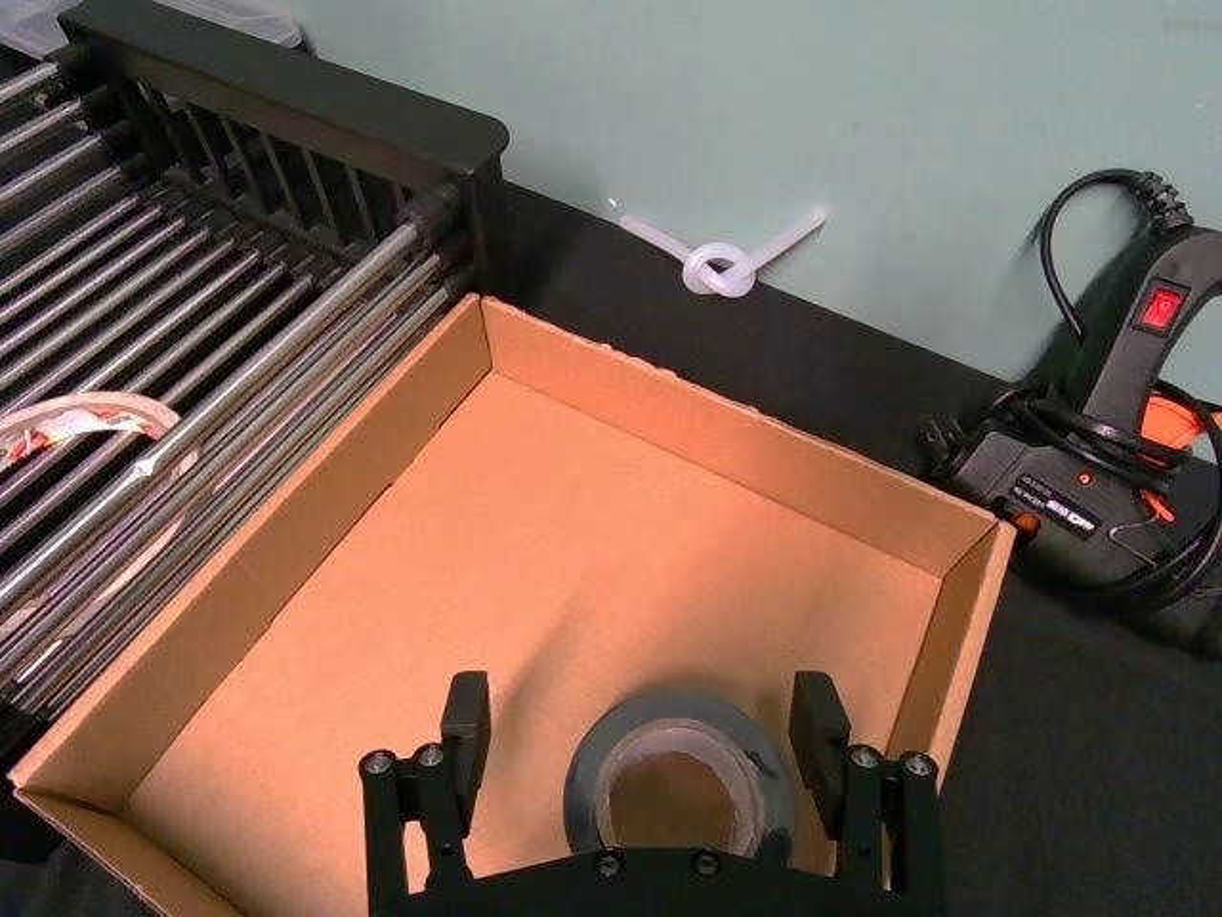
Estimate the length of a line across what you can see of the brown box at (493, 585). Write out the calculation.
True size ≈ 23.9 cm
Endpoints: (88, 690), (907, 479)
Size in pixels = √((907 − 88)² + (690 − 479)²) = 846 px
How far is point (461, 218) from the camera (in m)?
0.26
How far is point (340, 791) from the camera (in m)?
0.22
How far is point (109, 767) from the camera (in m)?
0.21
